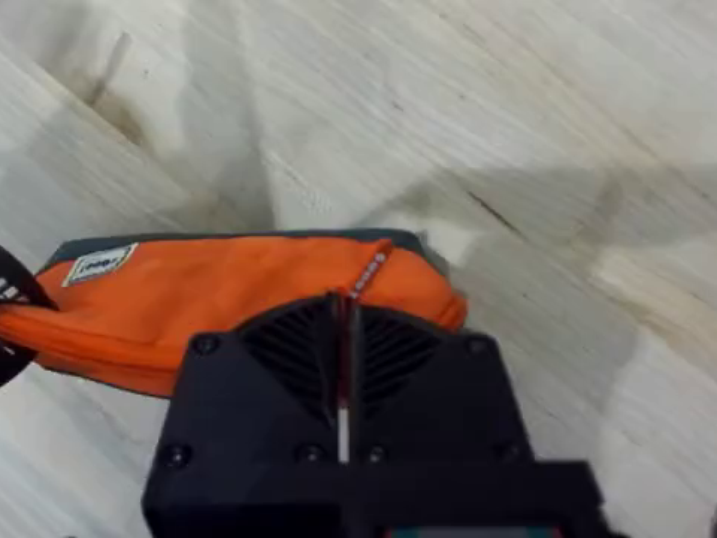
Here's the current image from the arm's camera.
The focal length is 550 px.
| range point (541, 453) to point (133, 384) (centimeters) | 19.8 |
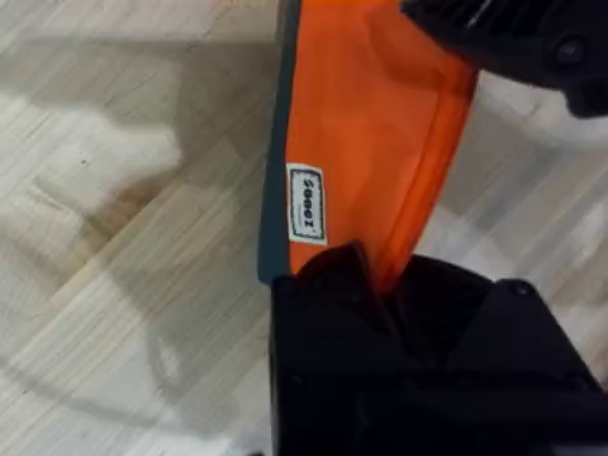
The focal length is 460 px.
| range point (593, 185) to point (44, 63) (centimeters) | 34.5 |
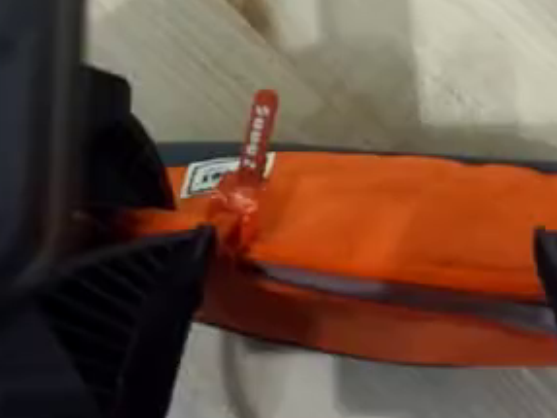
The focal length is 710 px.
| range point (330, 139) to point (344, 296) (centimeters) | 11.3 |
